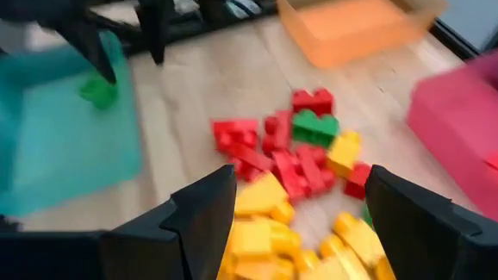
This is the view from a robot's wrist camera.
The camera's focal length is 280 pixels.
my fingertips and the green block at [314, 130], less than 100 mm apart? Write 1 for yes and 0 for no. 0
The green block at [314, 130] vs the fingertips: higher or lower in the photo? In the photo, the green block at [314, 130] appears higher than the fingertips.
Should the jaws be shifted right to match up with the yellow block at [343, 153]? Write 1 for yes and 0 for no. 1
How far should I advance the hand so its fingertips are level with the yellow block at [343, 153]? Only counting the approach direction, the yellow block at [343, 153] is forward of the fingertip plane by 226 mm.
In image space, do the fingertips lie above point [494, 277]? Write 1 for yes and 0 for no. 1.
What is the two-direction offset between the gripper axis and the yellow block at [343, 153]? To line the gripper up with the yellow block at [343, 153] in its own frame, it should move 74 mm to the right and 102 mm down.
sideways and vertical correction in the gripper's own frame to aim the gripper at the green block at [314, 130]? To center the green block at [314, 130] on the tool axis, the gripper moves 40 mm to the right and 81 mm down.
